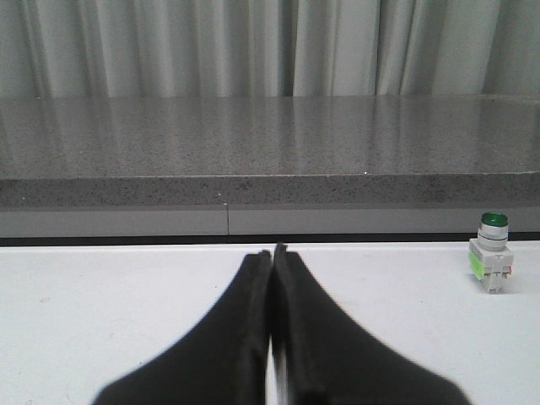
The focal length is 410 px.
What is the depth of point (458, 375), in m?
0.337
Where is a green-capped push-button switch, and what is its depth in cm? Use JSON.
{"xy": [491, 264], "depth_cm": 42.4}
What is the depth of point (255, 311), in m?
0.086
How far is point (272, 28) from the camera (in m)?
1.029
